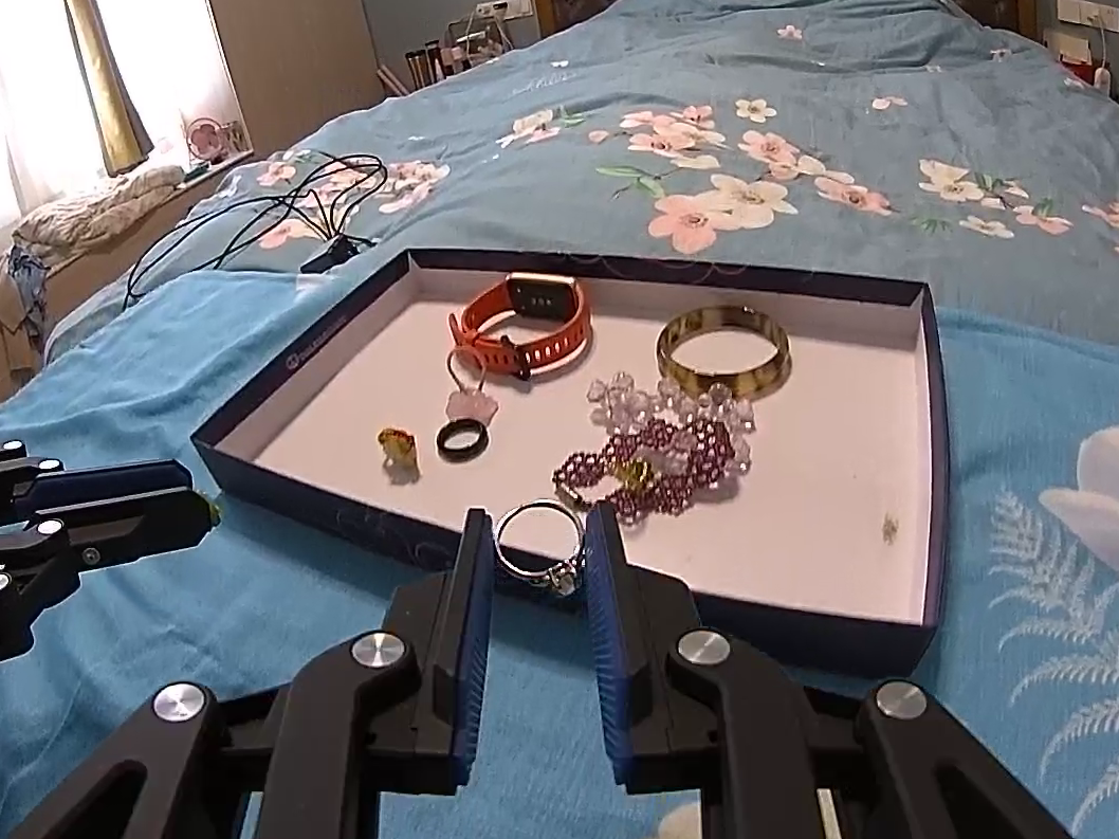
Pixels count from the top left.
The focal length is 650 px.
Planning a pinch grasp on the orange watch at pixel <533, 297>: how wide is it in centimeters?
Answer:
6.5 cm.
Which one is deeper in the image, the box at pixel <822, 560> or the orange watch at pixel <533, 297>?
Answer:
The orange watch.
